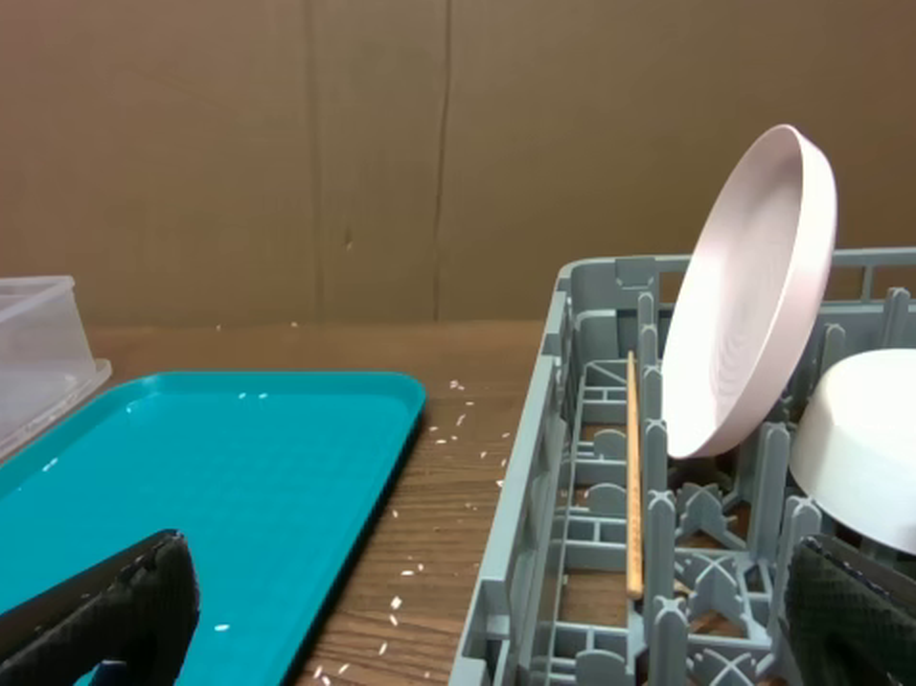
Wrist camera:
- How far sideways must you move the gripper to be aligned with the teal tray seen at (246, 458)? Report lengths in inches.
= 7.1 to the left
- Determine whether the chopstick seen at (633, 587) is within 4.3 inches of the end-effector fingertips.
= no
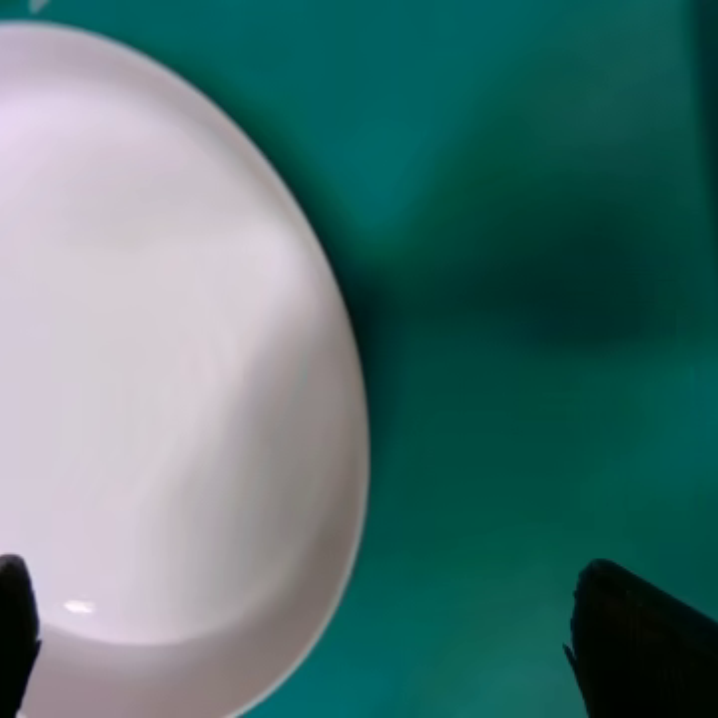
- How far sideways must you move the gripper to be aligned with the teal tray seen at (557, 166)? Report lengths in inches.
= 2.2 to the right
